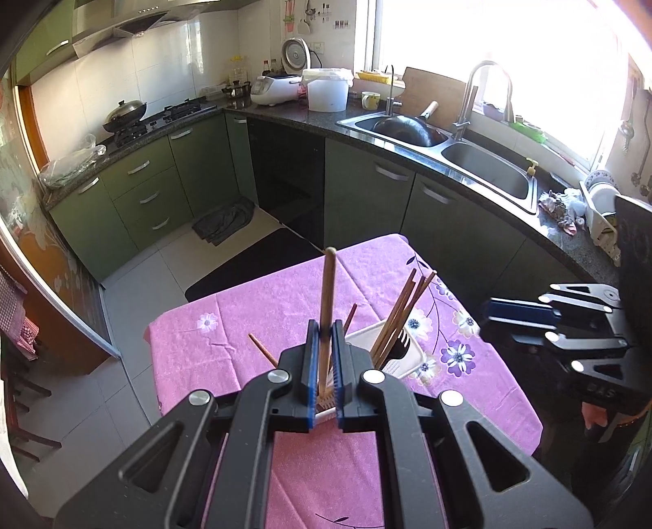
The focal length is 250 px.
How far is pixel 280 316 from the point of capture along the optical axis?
17.17 inches

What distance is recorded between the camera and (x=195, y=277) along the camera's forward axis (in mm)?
1386

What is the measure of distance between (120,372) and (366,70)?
2.23 metres

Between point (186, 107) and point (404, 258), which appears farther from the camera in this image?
point (186, 107)

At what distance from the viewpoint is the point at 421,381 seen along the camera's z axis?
35.6cm

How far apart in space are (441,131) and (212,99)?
163.8 cm

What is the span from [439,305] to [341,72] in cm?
109.1

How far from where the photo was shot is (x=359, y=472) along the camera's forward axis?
265 mm

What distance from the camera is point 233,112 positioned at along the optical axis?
120.6 cm

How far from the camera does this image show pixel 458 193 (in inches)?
25.27

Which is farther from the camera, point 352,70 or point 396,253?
point 352,70

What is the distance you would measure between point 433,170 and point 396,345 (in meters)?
0.61

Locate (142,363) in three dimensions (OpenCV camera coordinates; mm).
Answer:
(-960, 511, 1001)

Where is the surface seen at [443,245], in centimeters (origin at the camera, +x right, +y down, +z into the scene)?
(41.6, -7.5, 79.4)

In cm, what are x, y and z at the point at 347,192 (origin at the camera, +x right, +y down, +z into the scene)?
(9.9, -30.9, 100.2)

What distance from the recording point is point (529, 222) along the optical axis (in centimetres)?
52.0

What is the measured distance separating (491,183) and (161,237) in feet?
6.44

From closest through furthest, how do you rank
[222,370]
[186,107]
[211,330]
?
[222,370]
[211,330]
[186,107]

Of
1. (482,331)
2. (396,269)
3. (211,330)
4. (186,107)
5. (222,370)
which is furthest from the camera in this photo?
(186,107)

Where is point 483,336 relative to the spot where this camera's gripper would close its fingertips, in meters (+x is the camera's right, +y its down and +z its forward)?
(0.101, 0.009, 0.000)

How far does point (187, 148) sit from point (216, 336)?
137.8 cm

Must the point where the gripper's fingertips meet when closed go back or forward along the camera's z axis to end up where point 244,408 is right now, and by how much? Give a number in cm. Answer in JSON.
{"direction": "back", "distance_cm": 6.7}

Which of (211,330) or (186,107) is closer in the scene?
(211,330)

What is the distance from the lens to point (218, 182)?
1.60 meters

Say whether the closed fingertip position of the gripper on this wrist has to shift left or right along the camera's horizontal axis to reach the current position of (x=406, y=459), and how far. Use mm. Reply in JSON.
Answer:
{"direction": "right", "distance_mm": 20}

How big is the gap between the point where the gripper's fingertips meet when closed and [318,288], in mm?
347

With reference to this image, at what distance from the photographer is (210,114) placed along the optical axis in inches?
48.61
